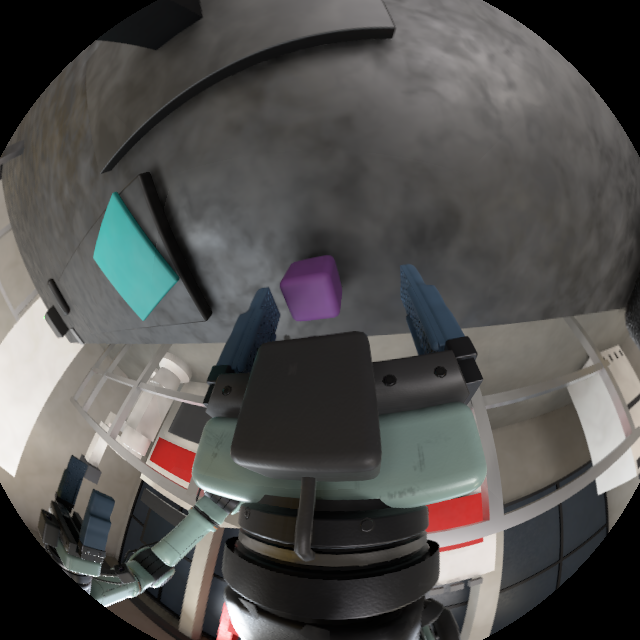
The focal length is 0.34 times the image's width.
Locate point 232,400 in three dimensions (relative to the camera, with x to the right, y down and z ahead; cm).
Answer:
(-3.3, 3.0, 7.3)

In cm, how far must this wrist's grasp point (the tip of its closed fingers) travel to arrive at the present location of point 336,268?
2.6

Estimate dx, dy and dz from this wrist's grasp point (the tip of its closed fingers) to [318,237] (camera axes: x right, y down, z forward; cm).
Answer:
(-1.3, -4.5, 0.8)

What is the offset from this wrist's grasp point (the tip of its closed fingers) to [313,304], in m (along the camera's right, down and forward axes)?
(-0.016, 0.010, 0.002)

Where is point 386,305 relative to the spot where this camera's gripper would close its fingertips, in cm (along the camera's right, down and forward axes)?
(5.1, 0.8, 4.1)

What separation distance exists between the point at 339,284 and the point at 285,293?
0.153ft

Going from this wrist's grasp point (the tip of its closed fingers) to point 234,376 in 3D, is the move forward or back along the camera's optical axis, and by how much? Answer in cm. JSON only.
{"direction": "back", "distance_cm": 7.4}

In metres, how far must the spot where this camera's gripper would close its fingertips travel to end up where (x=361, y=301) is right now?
0.051

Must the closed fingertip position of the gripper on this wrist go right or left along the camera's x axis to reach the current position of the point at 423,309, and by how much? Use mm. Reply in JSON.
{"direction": "right", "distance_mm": 41}

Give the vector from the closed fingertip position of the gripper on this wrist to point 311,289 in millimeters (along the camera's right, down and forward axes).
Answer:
(-18, 0, -6)

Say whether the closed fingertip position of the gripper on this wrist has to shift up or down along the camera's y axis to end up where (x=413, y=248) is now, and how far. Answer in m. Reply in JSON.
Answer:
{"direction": "up", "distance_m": 0.037}

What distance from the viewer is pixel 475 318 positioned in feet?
0.619

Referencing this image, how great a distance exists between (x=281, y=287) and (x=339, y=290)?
47 mm

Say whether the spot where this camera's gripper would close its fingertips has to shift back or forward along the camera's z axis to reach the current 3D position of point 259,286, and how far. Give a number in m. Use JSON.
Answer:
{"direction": "forward", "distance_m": 0.048}

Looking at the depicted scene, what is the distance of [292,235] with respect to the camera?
0.546 feet

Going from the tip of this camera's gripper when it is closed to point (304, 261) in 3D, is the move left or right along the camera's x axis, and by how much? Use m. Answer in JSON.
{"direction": "left", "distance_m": 0.024}

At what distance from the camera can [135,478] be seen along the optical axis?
2.370 meters

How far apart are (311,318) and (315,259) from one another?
0.047 meters

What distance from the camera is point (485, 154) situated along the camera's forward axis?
0.304ft

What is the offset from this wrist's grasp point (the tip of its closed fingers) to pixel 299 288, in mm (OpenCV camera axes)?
(-26, -1, -5)
